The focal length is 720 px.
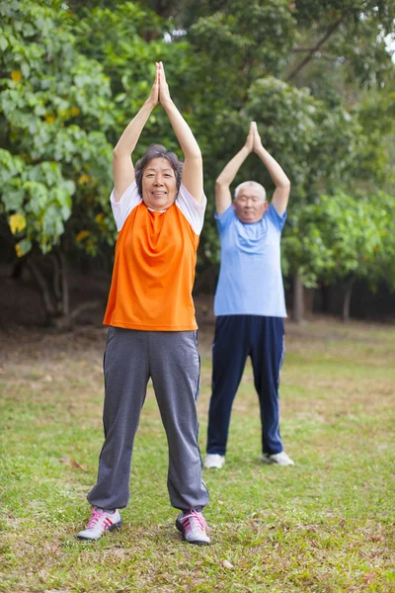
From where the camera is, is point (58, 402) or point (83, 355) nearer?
point (58, 402)

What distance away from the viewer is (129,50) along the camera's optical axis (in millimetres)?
8703

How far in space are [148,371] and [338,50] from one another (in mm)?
6235

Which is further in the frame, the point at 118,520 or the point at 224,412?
the point at 224,412

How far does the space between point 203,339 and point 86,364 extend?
14.9 feet

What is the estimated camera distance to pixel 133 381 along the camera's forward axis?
330 centimetres

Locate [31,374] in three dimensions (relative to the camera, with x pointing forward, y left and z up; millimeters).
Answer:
(8703, 2008, -935)

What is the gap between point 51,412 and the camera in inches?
262

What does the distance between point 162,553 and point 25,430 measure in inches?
114

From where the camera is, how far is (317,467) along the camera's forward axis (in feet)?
16.2

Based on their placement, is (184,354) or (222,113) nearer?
(184,354)

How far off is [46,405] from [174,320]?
159 inches

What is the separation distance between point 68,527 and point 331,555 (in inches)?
49.7

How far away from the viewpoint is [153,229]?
3.32 metres

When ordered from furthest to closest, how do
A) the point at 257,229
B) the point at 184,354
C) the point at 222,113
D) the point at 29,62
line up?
the point at 222,113 > the point at 29,62 > the point at 257,229 > the point at 184,354

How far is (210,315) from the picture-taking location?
57.9 feet

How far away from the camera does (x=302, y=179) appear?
30.1 ft

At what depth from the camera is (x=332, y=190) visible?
1259cm

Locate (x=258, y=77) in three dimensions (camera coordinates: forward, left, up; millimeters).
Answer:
(9398, -791, 2850)

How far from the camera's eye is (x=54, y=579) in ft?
9.48

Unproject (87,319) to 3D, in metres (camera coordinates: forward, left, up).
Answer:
(14.93, 2.28, -0.48)

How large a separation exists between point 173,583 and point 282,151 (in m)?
6.65

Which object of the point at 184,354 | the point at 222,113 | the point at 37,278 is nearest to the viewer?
the point at 184,354
